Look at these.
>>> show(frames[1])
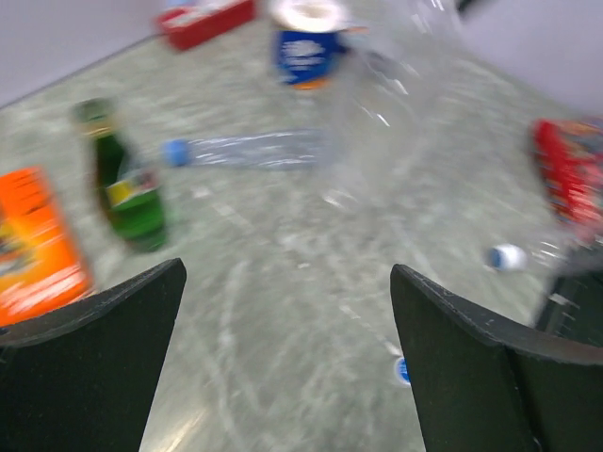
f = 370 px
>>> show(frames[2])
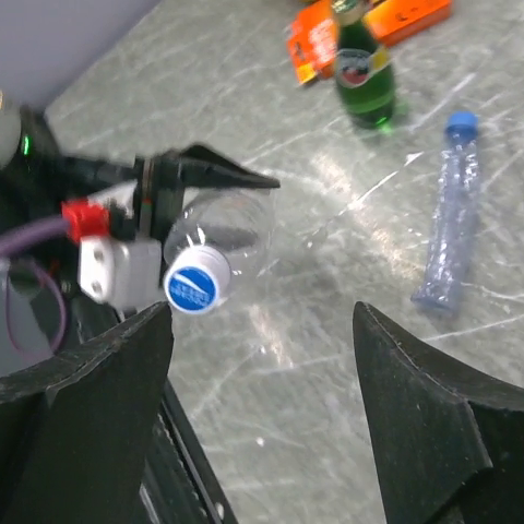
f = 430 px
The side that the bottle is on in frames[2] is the right.
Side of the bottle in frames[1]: left.
